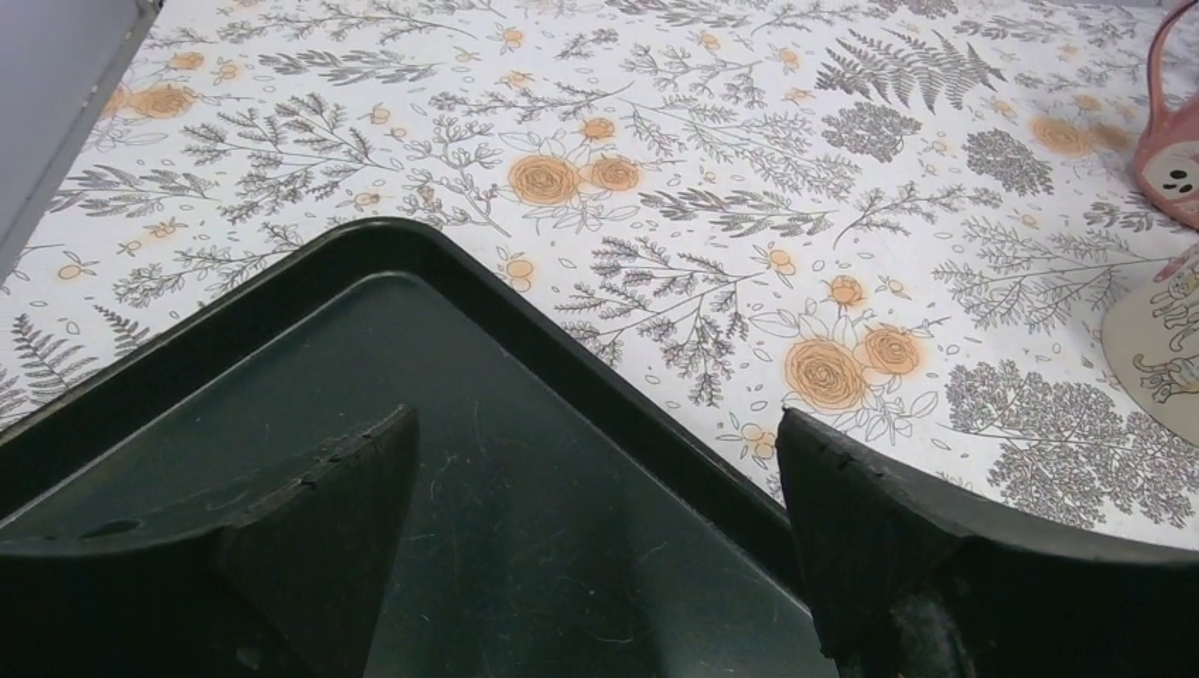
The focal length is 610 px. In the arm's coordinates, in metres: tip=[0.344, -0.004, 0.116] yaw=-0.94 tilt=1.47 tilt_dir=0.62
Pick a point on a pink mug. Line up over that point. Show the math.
Pink mug: pixel (1167, 147)
Where the gripper would land: (570, 544)
Gap right in the picture ~ 0.358 m
Gap up in the picture ~ 0.239 m
Picture right, in the arm's axes = (cos(yaw), sin(yaw)) = (cos(-0.94), sin(-0.94)) = (0.590, -0.808)
Picture up, in the arm's axes = (-sin(yaw), cos(yaw)) = (0.808, 0.590)
Move = gap right * picture right + gap up * picture up = 0.358 * (0.590, -0.808) + 0.239 * (0.808, 0.590) = (0.404, -0.148) m
New position = tip + move = (0.344, -0.004) + (0.404, -0.148) = (0.748, -0.152) m
Distance to move = sqrt(0.404**2 + (-0.148)**2) = 0.430 m
Lined up before the move (within 0.02 m)? 0.430 >= 0.02, so no
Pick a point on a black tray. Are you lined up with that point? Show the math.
Black tray: pixel (597, 558)
Where the gripper would land: (570, 544)
Gap right in the picture ~ 0.011 m
Gap up in the picture ~ -0.005 m
Picture right, in the arm's axes = (cos(yaw), sin(yaw)) = (cos(-0.94), sin(-0.94)) = (0.590, -0.808)
Picture up, in the arm's axes = (-sin(yaw), cos(yaw)) = (0.808, 0.590)
Move = gap right * picture right + gap up * picture up = 0.011 * (0.590, -0.808) + (-0.005) * (0.808, 0.590) = (0.002, -0.012) m
New position = tip + move = (0.344, -0.004) + (0.002, -0.012) = (0.346, -0.016) m
Distance to move = sqrt(0.002**2 + (-0.012)**2) = 0.012 m
Lined up (within 0.02 m)? 0.012 < 0.02, so yes
